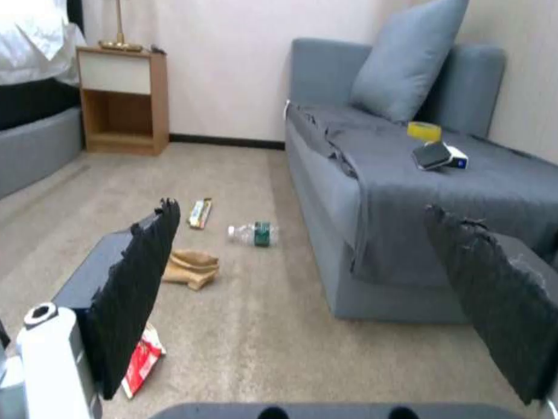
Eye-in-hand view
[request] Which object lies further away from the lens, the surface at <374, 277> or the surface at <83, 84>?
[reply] The surface at <83, 84>.
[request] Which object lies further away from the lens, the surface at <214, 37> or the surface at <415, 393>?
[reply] The surface at <214, 37>.
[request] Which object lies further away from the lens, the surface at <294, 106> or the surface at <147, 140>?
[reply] The surface at <147, 140>.
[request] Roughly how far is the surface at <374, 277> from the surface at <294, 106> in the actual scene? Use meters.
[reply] Around 0.99 meters.
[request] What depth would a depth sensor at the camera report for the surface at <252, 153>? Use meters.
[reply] Around 2.01 meters.
